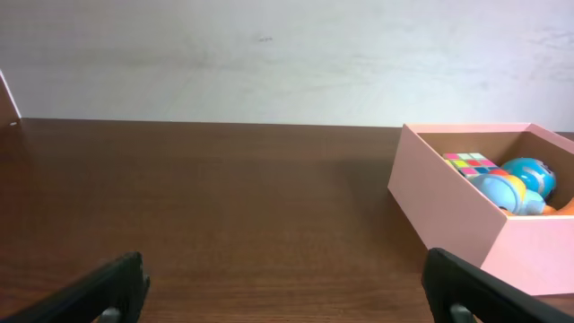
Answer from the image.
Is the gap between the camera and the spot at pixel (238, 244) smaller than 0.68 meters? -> yep
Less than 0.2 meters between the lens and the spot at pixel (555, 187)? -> nope
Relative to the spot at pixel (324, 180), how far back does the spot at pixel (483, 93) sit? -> 0.153 meters
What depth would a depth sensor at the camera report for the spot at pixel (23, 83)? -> 0.569 meters
